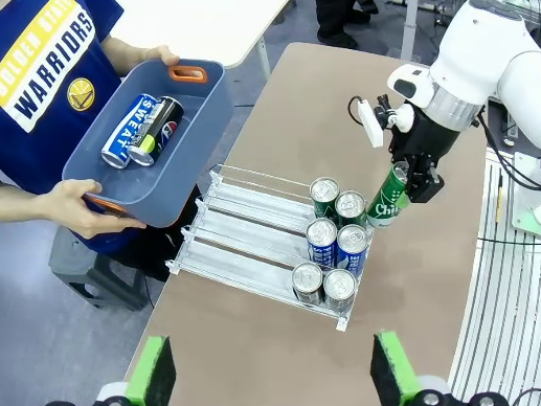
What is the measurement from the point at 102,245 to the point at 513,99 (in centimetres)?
84.0

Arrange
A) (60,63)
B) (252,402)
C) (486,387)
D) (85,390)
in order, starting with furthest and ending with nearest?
(85,390) > (486,387) > (252,402) > (60,63)

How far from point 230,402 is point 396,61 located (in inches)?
37.49

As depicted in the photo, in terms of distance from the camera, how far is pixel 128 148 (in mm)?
579

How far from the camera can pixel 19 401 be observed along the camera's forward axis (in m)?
1.486

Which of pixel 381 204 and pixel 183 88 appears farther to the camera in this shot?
pixel 183 88

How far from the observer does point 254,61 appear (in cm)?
238.9

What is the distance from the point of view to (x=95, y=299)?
1.666m

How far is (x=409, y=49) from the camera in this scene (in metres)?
1.814

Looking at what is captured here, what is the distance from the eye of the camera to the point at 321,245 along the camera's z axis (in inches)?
23.68

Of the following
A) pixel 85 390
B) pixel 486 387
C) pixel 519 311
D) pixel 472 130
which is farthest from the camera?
pixel 85 390

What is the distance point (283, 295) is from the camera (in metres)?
0.709

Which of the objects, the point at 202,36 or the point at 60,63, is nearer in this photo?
the point at 60,63

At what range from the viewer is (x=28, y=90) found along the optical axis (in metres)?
0.527

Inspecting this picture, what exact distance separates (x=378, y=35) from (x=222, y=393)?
97.28 inches

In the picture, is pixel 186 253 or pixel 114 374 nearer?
pixel 186 253

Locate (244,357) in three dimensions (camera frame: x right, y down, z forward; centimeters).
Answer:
(-5.0, 29.1, 67.1)

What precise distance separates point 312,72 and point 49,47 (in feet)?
2.228

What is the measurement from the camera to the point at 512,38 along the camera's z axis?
0.355m

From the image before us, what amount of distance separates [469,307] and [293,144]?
56.6cm

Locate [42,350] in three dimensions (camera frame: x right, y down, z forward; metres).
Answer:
(-1.207, 0.756, 1.626)

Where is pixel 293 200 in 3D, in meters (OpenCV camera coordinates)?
(0.049, -0.006, 0.810)

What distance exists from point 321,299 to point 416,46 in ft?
7.324
